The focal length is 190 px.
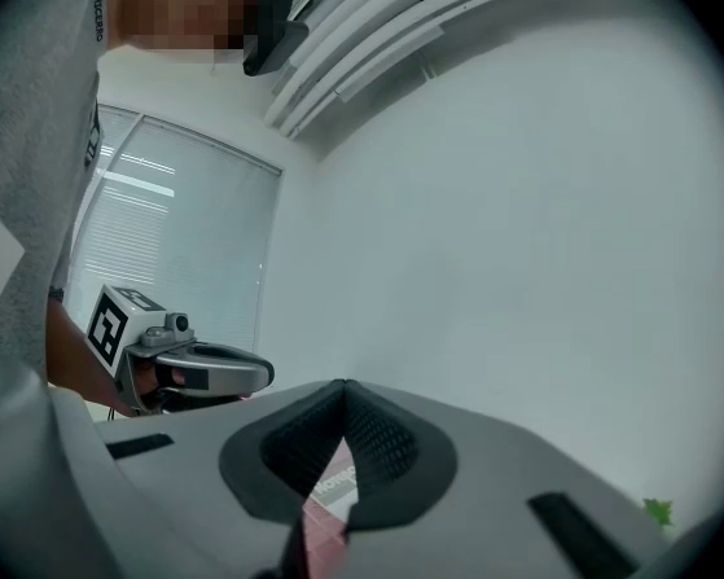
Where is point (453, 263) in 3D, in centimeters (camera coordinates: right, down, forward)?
(29.8, -8.3, 60.9)

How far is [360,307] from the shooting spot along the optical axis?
844mm

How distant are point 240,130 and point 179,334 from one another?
1449 mm

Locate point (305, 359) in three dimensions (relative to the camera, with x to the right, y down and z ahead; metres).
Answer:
(-0.318, 0.398, 1.041)

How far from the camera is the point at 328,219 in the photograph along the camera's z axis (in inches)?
44.56

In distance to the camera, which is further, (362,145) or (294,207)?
(294,207)

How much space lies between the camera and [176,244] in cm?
69.7

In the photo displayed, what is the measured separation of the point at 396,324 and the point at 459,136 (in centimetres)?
77.8

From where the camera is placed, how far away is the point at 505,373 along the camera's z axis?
1.492ft

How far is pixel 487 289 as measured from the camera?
528 millimetres

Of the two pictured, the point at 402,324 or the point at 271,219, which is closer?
the point at 402,324

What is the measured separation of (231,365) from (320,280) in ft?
3.15

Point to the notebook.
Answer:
[336, 483]

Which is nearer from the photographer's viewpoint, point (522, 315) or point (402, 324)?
point (522, 315)

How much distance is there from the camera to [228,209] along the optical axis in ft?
2.93

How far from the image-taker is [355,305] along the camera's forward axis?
2.840ft

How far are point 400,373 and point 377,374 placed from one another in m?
0.10

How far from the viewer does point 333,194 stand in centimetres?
114.3
